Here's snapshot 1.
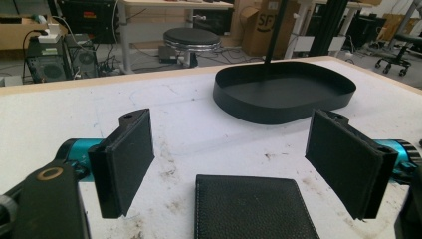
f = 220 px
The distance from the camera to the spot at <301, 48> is 223 cm.
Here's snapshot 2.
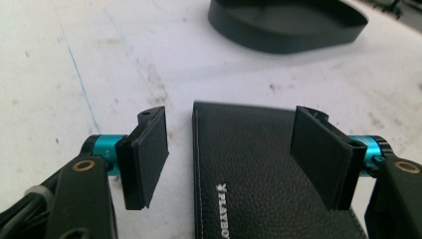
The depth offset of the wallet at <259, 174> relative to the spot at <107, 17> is -12 cm.
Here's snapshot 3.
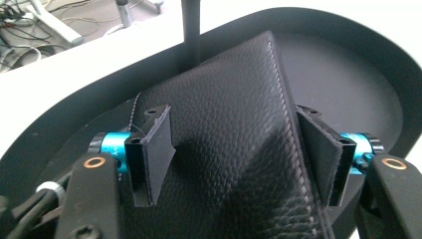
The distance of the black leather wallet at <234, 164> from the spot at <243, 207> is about 2 cm.
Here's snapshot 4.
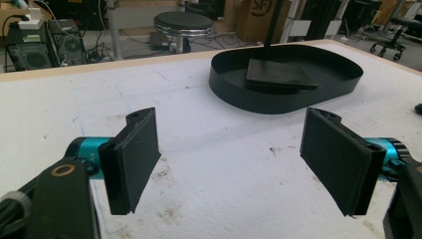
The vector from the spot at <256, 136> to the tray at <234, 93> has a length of 7 cm.
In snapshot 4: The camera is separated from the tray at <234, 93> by 28 cm.
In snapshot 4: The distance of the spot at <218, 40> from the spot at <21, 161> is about 255 cm.
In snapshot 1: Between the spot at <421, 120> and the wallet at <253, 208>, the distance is 42 cm.
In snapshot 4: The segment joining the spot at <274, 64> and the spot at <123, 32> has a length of 223 cm.
